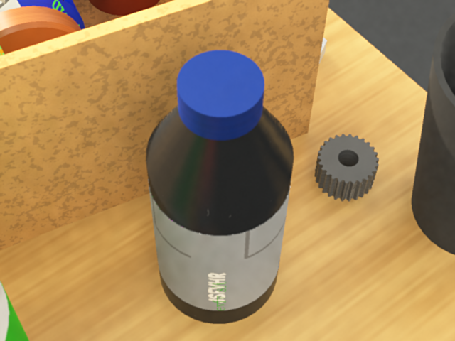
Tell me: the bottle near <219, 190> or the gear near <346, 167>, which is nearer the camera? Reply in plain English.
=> Weighing the bottle near <219, 190> against the gear near <346, 167> for camera distance, the nearer is the bottle.
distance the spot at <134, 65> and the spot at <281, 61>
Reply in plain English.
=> In the real scene, the spot at <134, 65> and the spot at <281, 61> are separated by 3 inches, point to point.
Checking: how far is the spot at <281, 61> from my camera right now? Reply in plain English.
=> In camera coordinates, the spot at <281, 61> has a depth of 15 inches.
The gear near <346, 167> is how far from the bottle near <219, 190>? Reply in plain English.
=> distance from the bottle near <219, 190> to the gear near <346, 167> is roughly 5 inches
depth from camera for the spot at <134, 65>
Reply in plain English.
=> The photo places the spot at <134, 65> at a depth of 13 inches.
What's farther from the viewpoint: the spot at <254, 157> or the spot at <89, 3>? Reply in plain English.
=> Of the two, the spot at <254, 157> and the spot at <89, 3>, the farther is the spot at <89, 3>.
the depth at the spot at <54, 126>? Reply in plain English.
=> The distance between the lens and the spot at <54, 126> is 13 inches.
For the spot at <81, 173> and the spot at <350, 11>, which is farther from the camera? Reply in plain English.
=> Ranking the spot at <81, 173> and the spot at <350, 11> by depth, the farther comes out as the spot at <350, 11>.
